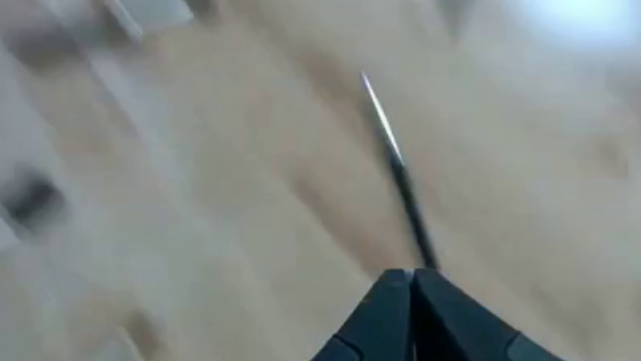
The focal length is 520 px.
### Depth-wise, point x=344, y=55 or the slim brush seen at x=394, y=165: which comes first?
The slim brush seen at x=394, y=165.

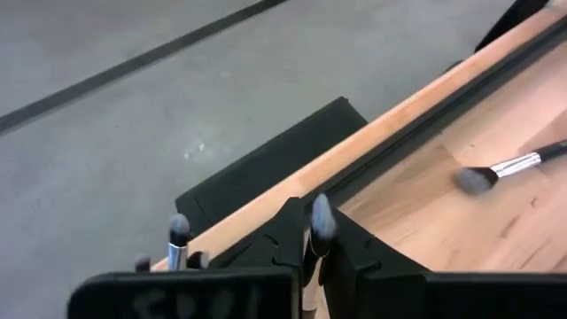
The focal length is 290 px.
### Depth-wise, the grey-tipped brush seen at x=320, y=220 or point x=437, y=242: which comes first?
The grey-tipped brush seen at x=320, y=220.

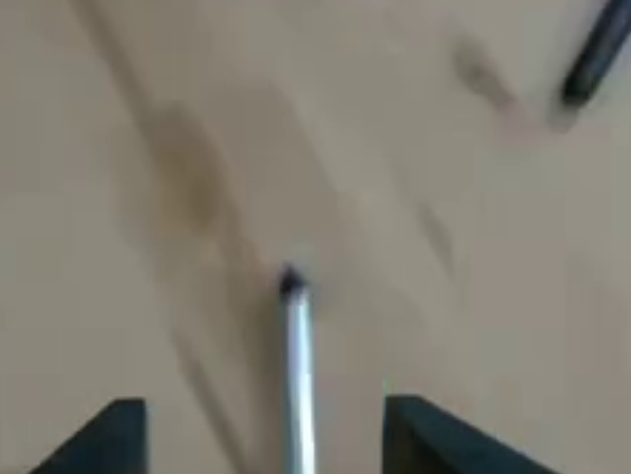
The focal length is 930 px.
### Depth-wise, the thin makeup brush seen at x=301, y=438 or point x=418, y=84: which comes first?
The thin makeup brush seen at x=301, y=438.

